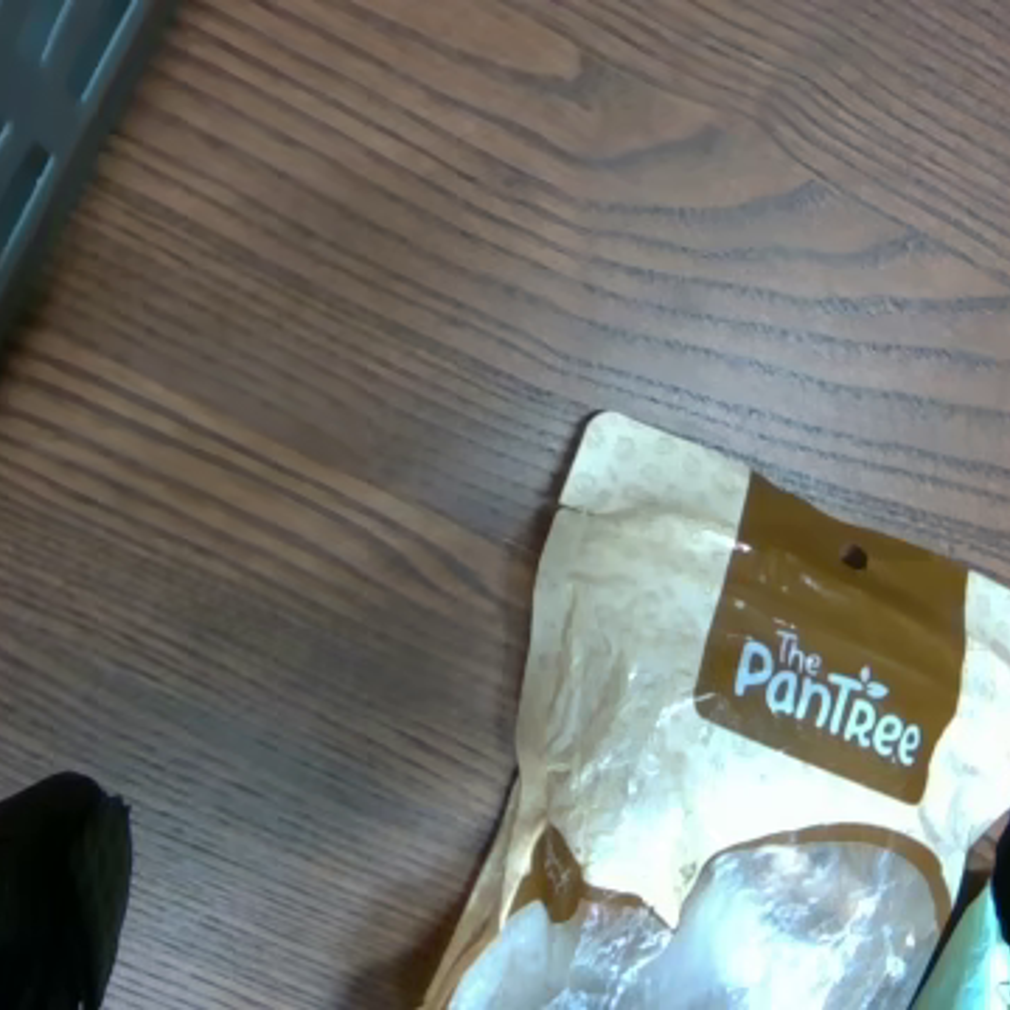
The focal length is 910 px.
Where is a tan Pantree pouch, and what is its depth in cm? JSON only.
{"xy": [800, 688], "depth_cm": 21.4}
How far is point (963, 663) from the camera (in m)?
0.230
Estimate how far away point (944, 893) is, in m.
0.228
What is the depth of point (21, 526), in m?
0.225
